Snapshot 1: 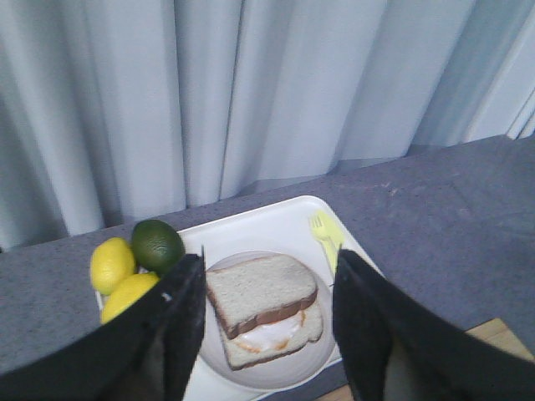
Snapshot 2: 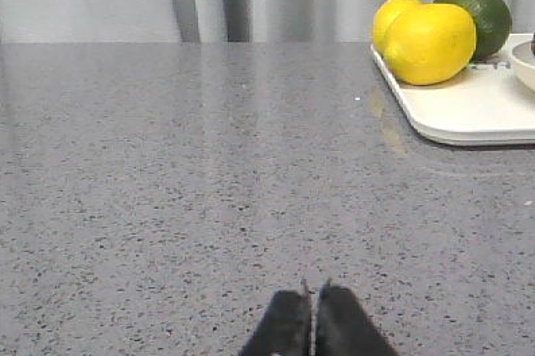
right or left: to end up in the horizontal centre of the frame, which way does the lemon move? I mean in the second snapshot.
Left.

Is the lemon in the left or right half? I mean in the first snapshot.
Left.

